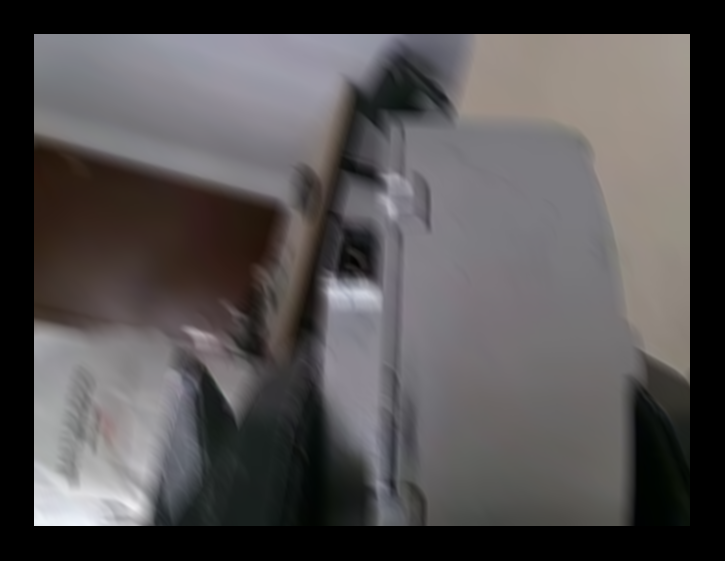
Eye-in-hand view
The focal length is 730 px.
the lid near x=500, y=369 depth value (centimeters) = 7.3
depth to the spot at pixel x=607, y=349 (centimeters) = 7.3
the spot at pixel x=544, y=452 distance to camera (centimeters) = 7.1
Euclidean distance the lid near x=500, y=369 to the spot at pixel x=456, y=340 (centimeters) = 0.5
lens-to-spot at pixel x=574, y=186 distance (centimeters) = 8.4
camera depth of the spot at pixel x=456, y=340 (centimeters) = 7.4
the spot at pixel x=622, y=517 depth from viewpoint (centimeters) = 7.0
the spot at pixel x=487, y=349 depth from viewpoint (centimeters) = 7.3
